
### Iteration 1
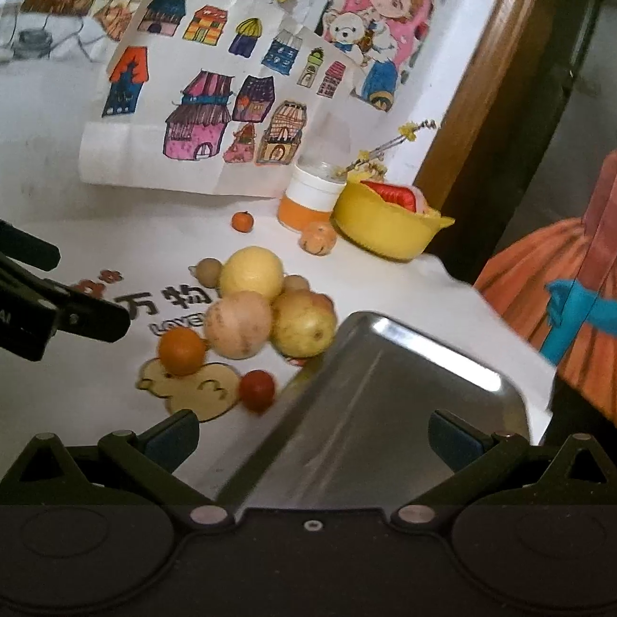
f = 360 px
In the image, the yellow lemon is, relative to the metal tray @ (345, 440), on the left.
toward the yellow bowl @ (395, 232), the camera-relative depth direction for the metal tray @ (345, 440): farther

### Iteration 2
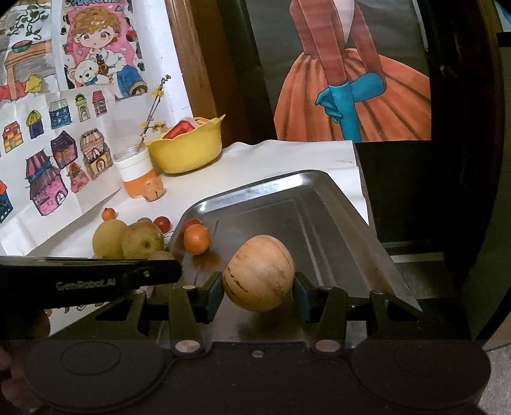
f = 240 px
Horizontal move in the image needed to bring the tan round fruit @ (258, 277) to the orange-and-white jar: left.
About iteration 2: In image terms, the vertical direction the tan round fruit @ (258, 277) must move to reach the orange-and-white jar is up.
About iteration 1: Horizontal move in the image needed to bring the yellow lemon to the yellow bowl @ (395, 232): right.
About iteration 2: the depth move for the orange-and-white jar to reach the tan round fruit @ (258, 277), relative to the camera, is closer
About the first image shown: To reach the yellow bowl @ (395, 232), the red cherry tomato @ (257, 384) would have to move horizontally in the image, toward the right.
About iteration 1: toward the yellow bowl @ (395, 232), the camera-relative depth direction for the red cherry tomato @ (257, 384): farther
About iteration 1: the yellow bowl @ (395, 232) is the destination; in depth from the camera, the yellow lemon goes farther
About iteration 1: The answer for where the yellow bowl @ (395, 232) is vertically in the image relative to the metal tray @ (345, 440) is up.
